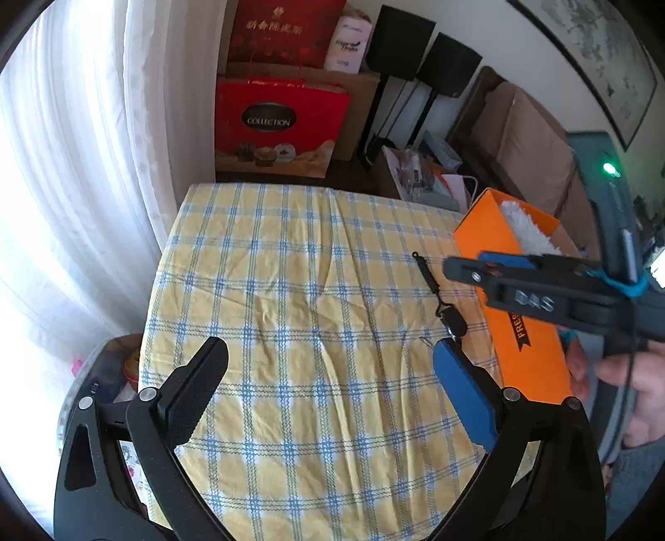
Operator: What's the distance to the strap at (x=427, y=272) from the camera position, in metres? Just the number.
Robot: 0.277
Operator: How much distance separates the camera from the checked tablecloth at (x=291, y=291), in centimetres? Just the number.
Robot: 23.2
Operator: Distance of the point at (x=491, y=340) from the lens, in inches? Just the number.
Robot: 10.0
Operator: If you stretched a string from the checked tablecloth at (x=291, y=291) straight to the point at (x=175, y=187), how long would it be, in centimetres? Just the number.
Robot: 21.7
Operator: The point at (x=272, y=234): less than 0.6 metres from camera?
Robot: Yes
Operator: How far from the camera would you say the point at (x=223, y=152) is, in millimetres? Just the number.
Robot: 508
